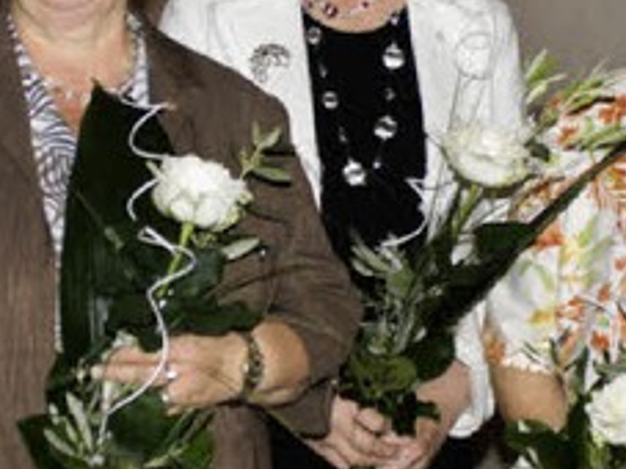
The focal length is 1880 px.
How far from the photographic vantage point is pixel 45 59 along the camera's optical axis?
8.48ft

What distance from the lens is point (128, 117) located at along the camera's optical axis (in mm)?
2350

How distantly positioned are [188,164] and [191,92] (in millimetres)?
384

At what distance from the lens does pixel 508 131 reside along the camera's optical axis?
2.59 metres

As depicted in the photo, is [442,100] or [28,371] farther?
[442,100]

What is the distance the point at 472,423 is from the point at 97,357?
3.29ft

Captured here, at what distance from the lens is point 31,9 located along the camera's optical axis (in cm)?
257

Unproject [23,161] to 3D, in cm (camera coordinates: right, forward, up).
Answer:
(-37, 245, 9)

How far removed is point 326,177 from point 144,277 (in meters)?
0.81

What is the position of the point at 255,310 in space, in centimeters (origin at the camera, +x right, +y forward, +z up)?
(-8, 246, -10)

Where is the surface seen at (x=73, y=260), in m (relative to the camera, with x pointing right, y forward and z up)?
(-0.29, 2.29, -0.03)

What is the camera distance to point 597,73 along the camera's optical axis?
2715mm

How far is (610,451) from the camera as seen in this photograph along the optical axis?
2411 mm

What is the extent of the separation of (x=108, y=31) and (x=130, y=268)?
0.45 meters

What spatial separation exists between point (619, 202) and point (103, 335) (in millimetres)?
800

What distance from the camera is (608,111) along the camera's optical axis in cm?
272

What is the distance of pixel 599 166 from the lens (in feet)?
8.55

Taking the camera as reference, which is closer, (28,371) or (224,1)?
(28,371)

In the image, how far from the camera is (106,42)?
8.54ft

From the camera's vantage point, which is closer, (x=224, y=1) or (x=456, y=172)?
(x=456, y=172)

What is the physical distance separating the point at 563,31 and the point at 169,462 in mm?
3200
